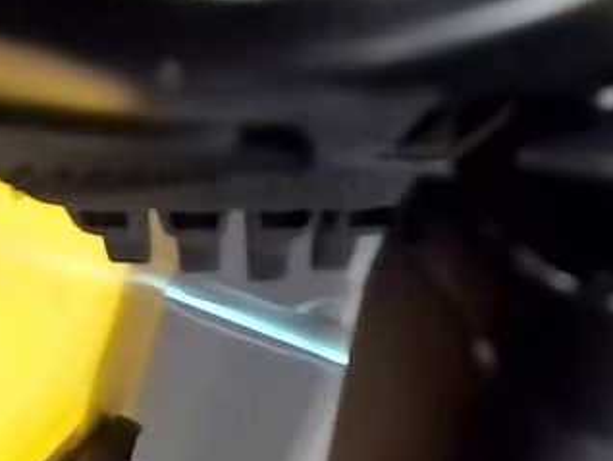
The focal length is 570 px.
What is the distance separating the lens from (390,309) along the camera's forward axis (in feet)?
0.20

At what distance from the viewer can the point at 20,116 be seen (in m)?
0.05

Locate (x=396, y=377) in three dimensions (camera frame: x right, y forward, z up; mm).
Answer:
(9, 59, -15)

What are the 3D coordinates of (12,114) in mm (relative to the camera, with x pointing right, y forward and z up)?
(-28, 53, 11)

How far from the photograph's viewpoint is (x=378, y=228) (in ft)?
0.34

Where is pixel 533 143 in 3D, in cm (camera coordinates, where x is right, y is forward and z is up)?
(2.0, 5.5, 0.7)

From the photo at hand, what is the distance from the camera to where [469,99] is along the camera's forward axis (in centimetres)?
5.5

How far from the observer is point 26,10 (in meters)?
0.05

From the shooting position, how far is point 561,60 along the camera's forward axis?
52 mm

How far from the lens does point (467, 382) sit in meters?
0.05

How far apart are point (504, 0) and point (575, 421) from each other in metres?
0.03

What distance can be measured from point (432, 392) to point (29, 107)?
4.6 cm

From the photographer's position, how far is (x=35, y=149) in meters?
0.06

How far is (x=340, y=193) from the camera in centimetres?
7.4

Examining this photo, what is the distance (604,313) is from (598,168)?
15mm

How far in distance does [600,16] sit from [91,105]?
4.1 centimetres

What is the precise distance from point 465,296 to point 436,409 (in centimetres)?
1.1
